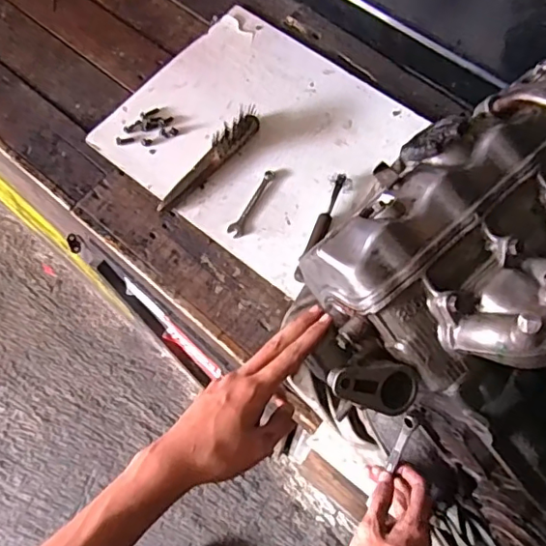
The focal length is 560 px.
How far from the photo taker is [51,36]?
36.83 inches

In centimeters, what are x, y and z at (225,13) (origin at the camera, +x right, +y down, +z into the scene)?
(-8.1, -44.3, 94.7)

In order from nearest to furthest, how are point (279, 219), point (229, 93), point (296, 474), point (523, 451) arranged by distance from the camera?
point (523, 451) < point (279, 219) < point (229, 93) < point (296, 474)

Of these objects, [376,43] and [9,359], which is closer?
[376,43]

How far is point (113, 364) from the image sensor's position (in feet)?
4.502

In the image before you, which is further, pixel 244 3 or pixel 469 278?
pixel 244 3

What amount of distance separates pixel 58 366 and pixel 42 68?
74.7 centimetres

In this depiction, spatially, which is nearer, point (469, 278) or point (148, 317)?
point (469, 278)

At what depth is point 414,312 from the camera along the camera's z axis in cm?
45.0

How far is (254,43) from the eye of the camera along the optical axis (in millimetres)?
922

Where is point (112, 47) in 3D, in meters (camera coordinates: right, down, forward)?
(-0.270, -0.379, 0.932)

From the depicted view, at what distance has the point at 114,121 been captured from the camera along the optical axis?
0.859m

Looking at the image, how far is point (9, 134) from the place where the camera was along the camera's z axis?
33.80 inches

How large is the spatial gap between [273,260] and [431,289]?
1.169ft

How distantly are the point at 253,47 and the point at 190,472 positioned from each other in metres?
0.725

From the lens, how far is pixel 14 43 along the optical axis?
0.931m

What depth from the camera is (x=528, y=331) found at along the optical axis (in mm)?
381

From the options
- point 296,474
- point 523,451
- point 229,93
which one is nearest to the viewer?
point 523,451

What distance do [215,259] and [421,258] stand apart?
0.387m

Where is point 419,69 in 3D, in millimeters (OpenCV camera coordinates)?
(234, -326, 893)

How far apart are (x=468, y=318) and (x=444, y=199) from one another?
0.103 m

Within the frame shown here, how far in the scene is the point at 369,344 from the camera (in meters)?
0.466

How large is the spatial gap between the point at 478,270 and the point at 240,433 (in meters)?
0.232
